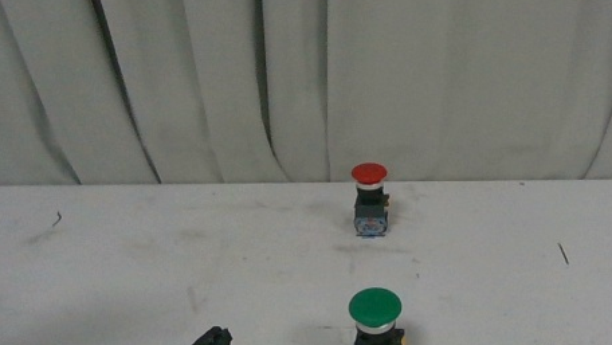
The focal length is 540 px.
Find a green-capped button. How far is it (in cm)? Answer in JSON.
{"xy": [376, 306], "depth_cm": 38.7}
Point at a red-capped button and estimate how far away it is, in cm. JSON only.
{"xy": [371, 172], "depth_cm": 57.6}
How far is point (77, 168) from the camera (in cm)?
70.5
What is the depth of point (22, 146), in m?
0.685
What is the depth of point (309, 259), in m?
0.569
